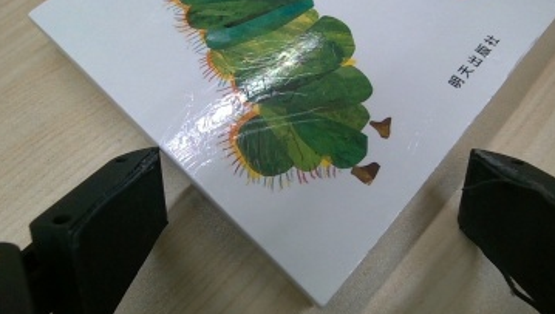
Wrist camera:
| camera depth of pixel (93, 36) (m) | 0.100 |
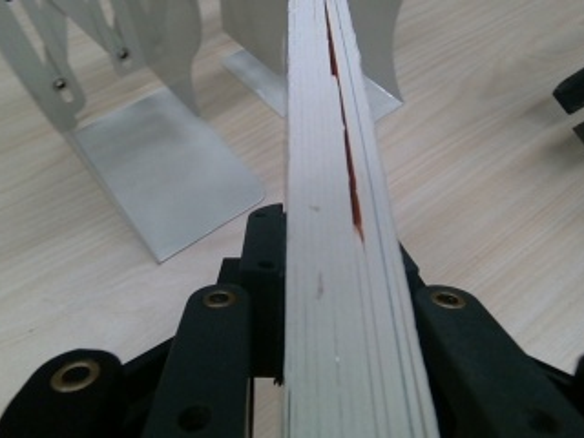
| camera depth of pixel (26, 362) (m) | 0.204 |
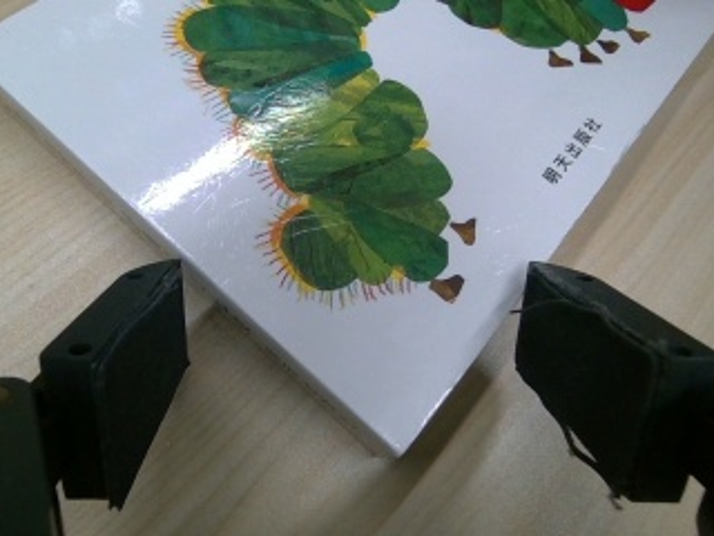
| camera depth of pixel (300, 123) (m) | 0.101 |
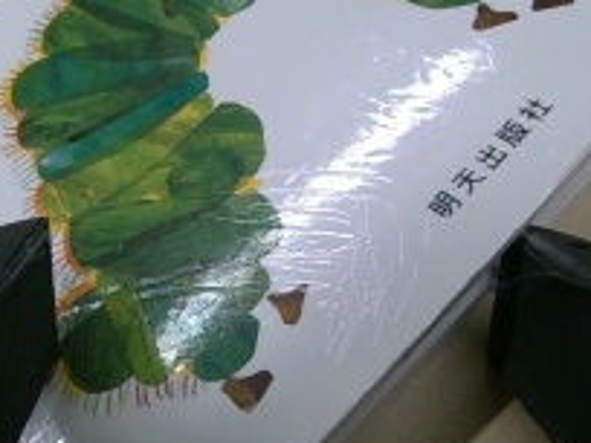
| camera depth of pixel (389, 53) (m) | 0.104 |
